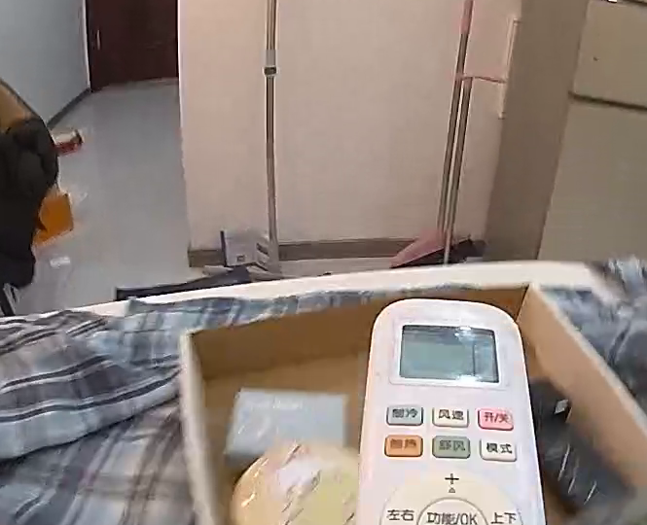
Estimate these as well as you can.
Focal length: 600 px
Looking at pixel (86, 59) and pixel (420, 149), what sits nearer the lens is pixel (420, 149).
Of the two, pixel (24, 168) and pixel (196, 237), the farther is pixel (196, 237).
The camera sees pixel (394, 472) at a depth of 0.12 meters.
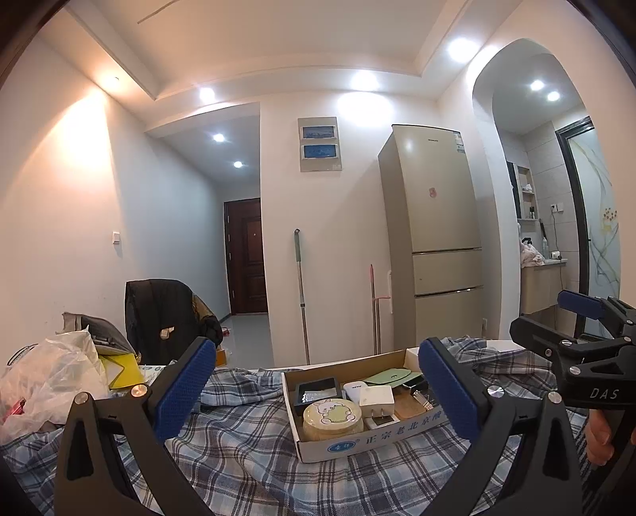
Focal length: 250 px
Of the two, pixel (136, 175) and pixel (446, 170), the farther is pixel (136, 175).
The camera sees pixel (289, 176) at a depth of 1.78 meters.
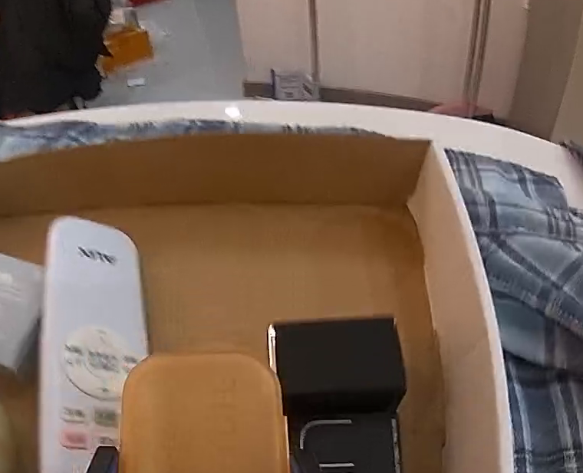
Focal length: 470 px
Of the two, pixel (293, 182) and pixel (178, 89), the farther is pixel (178, 89).
The camera sees pixel (34, 392) at a depth of 0.15 meters.
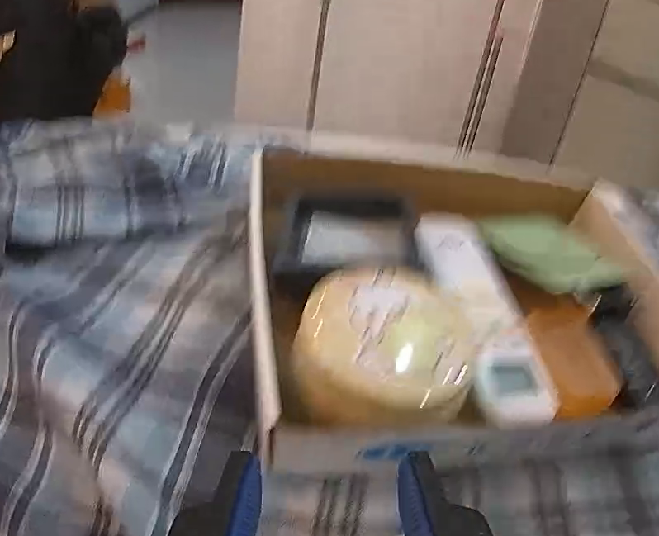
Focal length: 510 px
Of the two, pixel (76, 108) and pixel (228, 72), the farther is pixel (228, 72).
The camera sees pixel (419, 95) at a depth of 1.63 meters.
